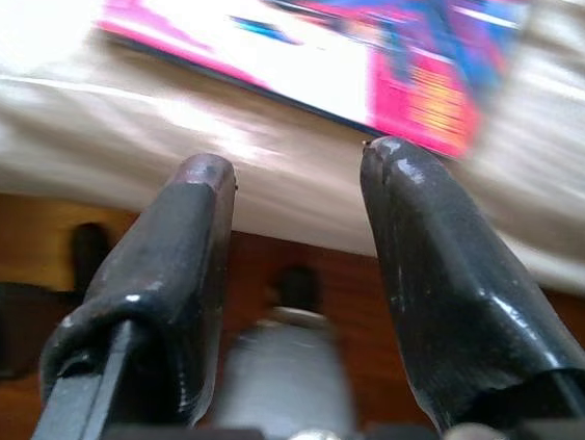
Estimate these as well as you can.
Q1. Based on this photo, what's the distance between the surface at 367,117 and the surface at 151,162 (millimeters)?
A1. Looks like 130 millimeters.

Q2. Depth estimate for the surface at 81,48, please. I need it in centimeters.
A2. Depth: 22.7 centimeters.

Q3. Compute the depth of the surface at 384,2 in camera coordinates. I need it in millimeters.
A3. Approximately 217 millimeters.

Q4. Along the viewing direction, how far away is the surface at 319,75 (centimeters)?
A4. Depth: 22.1 centimeters.

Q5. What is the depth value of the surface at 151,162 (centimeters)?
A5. It's about 24.8 centimeters away.

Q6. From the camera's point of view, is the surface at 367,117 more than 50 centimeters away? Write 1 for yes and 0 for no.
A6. 0

